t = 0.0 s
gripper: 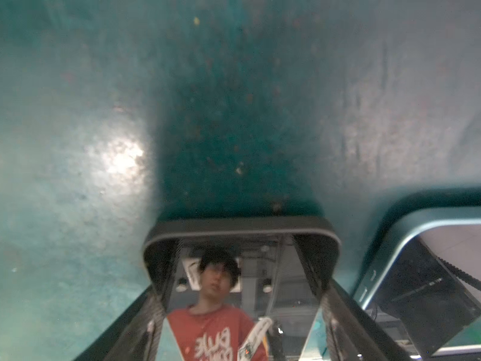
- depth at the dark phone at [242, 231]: 7.0 centimeters
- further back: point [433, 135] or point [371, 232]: Point [371, 232]
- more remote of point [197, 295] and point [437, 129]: Point [197, 295]
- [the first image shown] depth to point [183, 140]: 6.0 centimeters
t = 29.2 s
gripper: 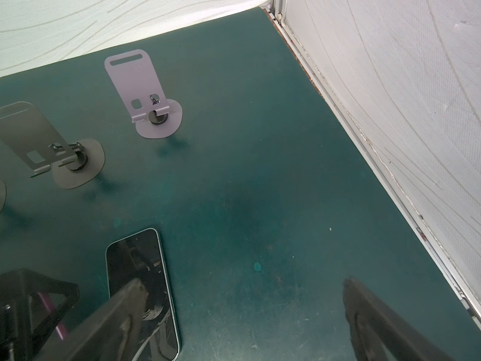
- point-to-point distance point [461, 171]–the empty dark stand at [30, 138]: 54.6 centimeters
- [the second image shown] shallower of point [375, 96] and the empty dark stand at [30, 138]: The empty dark stand at [30, 138]
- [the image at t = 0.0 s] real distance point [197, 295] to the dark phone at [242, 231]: 3.9 centimeters
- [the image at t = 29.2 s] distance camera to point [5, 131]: 25.0 centimeters
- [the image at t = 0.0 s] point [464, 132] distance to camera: 6.3 centimeters
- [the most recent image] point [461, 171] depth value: 24.6 centimeters
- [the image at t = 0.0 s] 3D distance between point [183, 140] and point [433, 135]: 7.8 centimeters
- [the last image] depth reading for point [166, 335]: 24.1 centimeters
